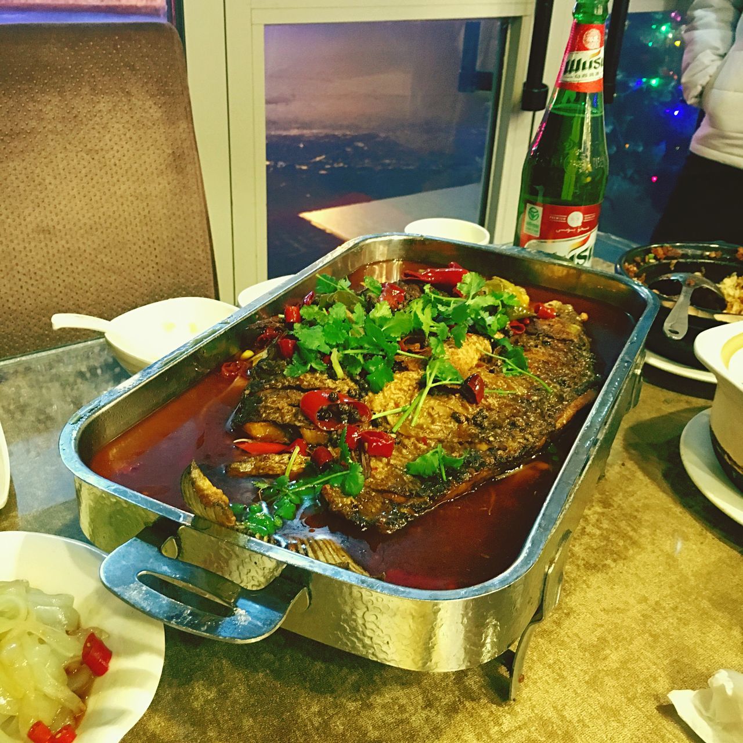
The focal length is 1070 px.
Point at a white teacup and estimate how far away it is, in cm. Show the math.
Location: (450, 230)
Edges: (406, 225), (490, 235)
Span in pixels = sqrt((490 - 406)**2 + (235 - 225)**2) = 85 px
Real span ~ 8.6 cm
Depth = focal length * real span / span in pixels = 1070 * 8.6 / 85 = 108.3 cm
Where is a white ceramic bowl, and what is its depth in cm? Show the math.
Location: (162, 328)
Edges: (111, 348), (233, 305)
Span in pixels = sqrt((233 - 111)**2 + (348 - 305)**2) = 129 px
Real span ~ 11.0 cm
Depth = focal length * real span / span in pixels = 1070 * 11.0 / 129 = 91.2 cm
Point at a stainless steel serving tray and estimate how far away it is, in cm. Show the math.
Location: (309, 586)
Edges: (104, 564), (634, 399)
Span in pixels = sqrt((634 - 104)**2 + (564 - 399)**2) = 555 px
Real span ~ 32.1 cm
Depth = focal length * real span / span in pixels = 1070 * 32.1 / 555 = 61.9 cm
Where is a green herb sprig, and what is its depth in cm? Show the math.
Location: (297, 492)
Edges: (242, 520), (358, 464)
Span in pixels = sqrt((358 - 242)**2 + (520 - 464)**2) = 129 px
Real span ~ 8.4 cm
Depth = focal length * real span / span in pixels = 1070 * 8.4 / 129 = 69.7 cm
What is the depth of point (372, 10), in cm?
120.7
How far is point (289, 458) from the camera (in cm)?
72.1
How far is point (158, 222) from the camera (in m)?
1.075
